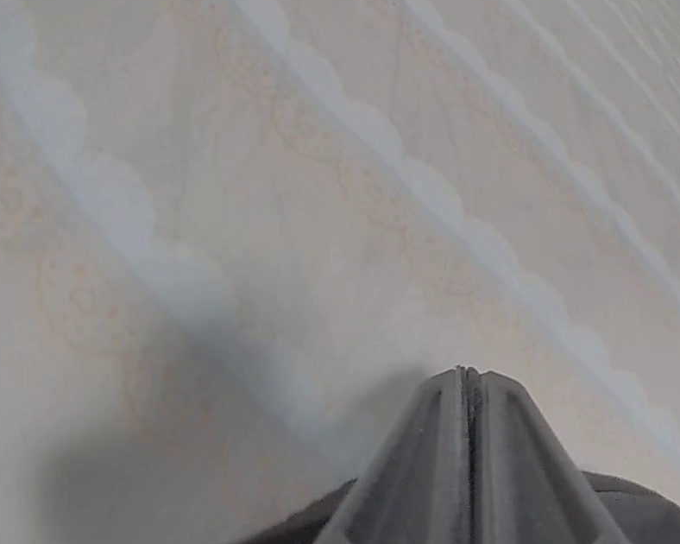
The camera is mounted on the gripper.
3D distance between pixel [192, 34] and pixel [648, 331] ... 21.6 centimeters
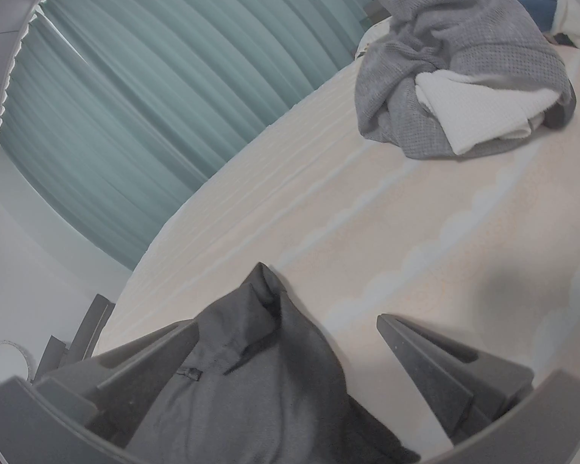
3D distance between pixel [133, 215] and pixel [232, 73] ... 148.1 centimeters
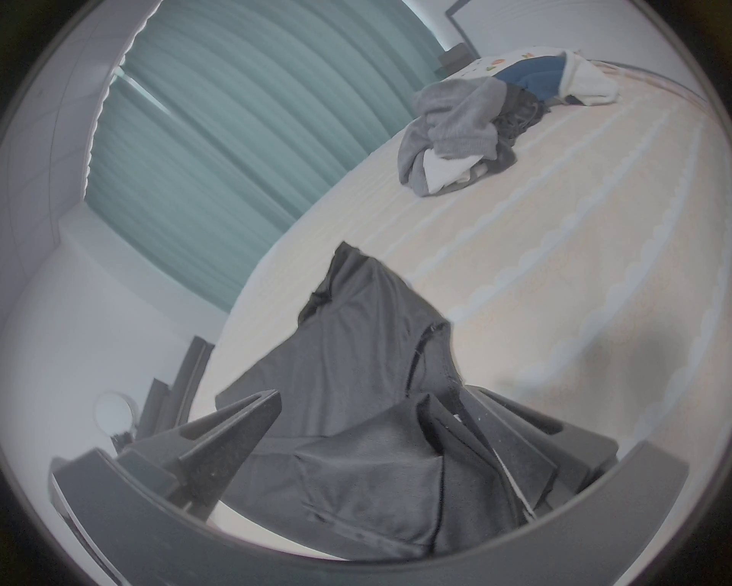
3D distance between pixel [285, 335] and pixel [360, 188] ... 52.0 centimeters
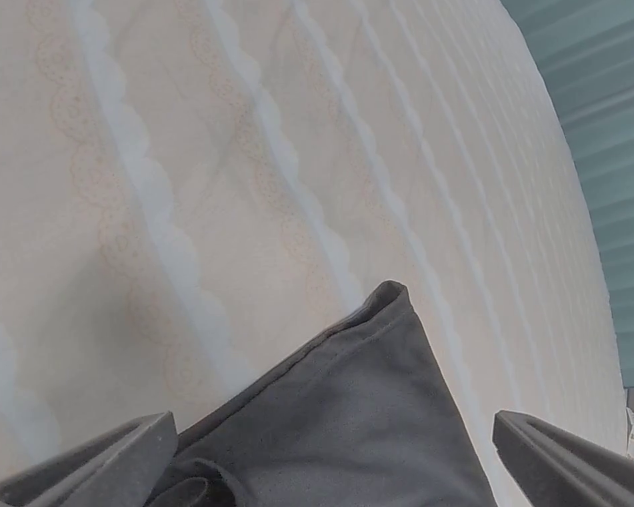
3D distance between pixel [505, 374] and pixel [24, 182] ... 38.1 centimeters
